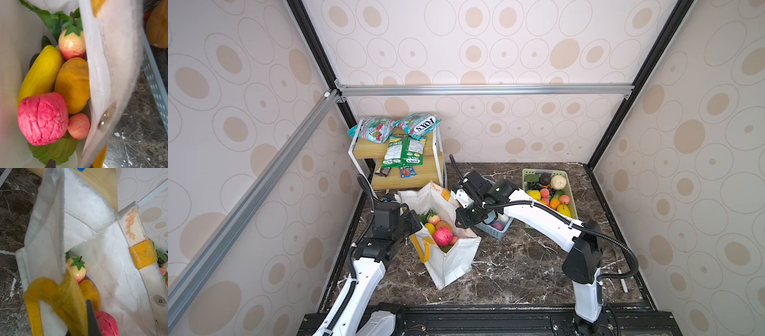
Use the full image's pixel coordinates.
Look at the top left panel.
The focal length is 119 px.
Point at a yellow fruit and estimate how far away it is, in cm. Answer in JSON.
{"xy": [40, 73], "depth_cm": 18.0}
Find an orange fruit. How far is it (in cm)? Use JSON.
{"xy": [73, 84], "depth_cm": 17.4}
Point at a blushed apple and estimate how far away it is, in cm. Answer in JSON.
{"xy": [71, 45], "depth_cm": 18.2}
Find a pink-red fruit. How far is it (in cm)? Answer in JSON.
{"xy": [43, 118], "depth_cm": 14.1}
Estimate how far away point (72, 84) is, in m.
0.174
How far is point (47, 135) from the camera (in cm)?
14.4
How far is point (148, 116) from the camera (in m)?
0.224
